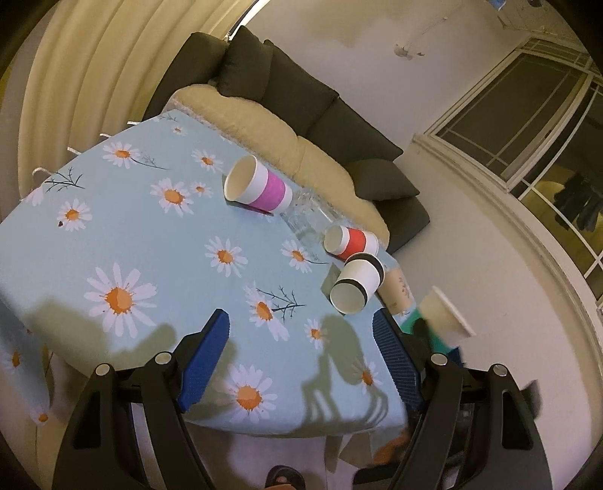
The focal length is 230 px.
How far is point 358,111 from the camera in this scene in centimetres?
127.6

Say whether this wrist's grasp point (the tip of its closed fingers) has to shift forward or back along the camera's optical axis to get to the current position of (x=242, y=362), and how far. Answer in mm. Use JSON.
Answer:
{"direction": "forward", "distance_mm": 55}

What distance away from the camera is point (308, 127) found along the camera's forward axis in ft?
3.943

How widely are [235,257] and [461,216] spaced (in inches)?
41.07

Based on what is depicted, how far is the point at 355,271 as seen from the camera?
339 mm

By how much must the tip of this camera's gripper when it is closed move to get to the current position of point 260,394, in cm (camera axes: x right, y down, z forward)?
(-3.7, 9.0, 4.4)

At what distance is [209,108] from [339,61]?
95.1 centimetres

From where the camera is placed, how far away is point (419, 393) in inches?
2.44

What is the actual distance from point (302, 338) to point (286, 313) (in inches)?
1.34

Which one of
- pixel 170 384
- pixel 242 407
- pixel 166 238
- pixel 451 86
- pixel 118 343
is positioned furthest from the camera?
pixel 451 86

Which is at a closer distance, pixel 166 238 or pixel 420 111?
pixel 166 238

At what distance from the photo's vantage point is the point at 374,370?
300mm

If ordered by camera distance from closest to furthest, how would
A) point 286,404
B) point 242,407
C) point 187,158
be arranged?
point 242,407 → point 286,404 → point 187,158

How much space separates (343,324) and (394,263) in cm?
45.9

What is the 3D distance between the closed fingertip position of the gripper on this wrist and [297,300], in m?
0.165

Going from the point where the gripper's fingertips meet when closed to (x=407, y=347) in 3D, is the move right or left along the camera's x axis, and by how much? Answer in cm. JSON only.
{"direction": "right", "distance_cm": 4.2}

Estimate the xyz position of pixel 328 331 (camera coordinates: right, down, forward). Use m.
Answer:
(0.033, 0.104, 0.292)

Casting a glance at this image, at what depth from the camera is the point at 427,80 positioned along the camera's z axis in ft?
3.553

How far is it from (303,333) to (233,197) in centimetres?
20.7

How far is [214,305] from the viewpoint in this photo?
20.5 centimetres

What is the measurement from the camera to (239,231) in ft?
0.990

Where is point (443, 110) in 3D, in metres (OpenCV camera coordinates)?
(1.008, -1.017, 1.209)

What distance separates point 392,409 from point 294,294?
0.749ft

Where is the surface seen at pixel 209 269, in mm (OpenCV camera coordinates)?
(-97, 18, 229)

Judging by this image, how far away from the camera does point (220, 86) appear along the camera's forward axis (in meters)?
0.726

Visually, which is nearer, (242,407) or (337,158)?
(242,407)

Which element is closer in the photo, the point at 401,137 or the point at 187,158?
the point at 187,158
